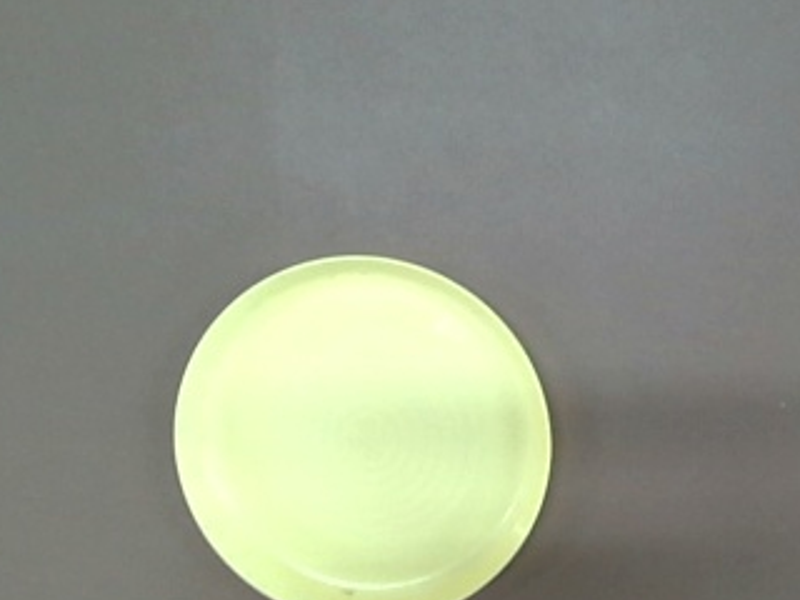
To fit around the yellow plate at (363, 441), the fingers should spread 188 mm.
